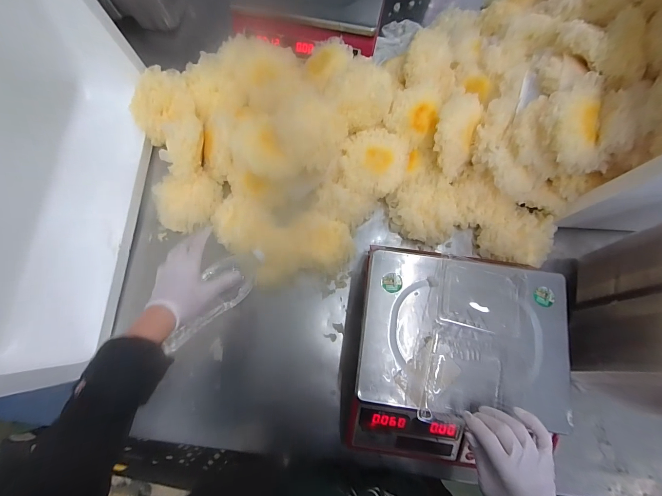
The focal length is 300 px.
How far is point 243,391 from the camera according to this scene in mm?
532

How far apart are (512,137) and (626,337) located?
32.4cm

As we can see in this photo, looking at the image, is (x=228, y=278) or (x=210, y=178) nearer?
(x=228, y=278)

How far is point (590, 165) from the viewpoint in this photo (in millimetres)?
435

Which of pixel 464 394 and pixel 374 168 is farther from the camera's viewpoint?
pixel 374 168

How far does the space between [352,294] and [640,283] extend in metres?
0.410

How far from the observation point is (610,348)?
1.342 ft

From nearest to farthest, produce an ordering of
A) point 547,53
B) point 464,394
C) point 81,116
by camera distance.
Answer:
point 464,394
point 547,53
point 81,116

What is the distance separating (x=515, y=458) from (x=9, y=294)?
0.799 meters

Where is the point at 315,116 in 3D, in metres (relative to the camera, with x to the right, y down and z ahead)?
(-0.026, -0.222, 0.498)

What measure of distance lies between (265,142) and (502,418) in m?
0.523

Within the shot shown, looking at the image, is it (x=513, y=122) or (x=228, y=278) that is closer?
(x=228, y=278)

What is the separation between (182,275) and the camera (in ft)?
1.303

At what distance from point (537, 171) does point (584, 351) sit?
28.6 centimetres

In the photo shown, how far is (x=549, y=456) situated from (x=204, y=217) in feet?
1.996

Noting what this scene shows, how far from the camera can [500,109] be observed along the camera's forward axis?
1.596 ft

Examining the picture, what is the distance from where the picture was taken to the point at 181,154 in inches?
20.73

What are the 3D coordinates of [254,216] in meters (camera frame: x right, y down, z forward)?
(-0.145, -0.060, 0.556)

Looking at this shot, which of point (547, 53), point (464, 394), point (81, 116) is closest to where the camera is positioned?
point (464, 394)

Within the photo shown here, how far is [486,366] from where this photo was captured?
0.416 meters

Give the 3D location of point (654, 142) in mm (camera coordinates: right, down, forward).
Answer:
(411, -134, 375)

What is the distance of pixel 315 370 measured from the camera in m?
0.529

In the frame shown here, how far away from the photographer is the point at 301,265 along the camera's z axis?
1.779 ft
